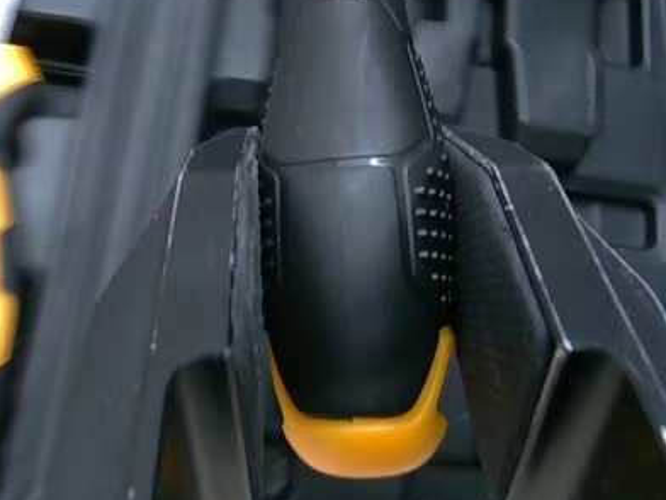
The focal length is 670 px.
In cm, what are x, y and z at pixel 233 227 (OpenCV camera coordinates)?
(-1.0, -0.2, 6.8)

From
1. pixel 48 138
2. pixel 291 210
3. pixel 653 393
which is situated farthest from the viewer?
pixel 48 138

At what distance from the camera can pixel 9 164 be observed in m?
0.146

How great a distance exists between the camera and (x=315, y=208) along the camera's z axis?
7.9 cm

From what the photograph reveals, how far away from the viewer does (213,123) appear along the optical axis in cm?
16.1

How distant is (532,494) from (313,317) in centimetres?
2.9

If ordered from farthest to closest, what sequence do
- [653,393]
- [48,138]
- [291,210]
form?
[48,138]
[291,210]
[653,393]

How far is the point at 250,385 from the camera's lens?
0.064 m

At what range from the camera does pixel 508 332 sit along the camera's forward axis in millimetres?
67

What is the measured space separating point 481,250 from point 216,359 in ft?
0.106

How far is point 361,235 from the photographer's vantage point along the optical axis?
77mm

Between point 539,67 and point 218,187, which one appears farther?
point 539,67

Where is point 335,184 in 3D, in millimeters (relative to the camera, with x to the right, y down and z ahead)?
(0, -8, 78)

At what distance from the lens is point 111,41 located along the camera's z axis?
0.157 meters

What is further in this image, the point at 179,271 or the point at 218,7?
the point at 218,7

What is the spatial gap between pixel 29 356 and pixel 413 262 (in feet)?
0.324

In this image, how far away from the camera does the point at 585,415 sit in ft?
0.205

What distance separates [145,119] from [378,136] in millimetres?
87

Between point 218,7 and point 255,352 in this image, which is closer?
point 255,352

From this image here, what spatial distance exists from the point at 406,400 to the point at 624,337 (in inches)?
1.08

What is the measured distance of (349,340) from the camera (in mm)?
77

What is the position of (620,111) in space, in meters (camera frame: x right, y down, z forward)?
(0.075, -0.036, 0.172)

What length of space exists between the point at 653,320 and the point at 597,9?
0.475ft
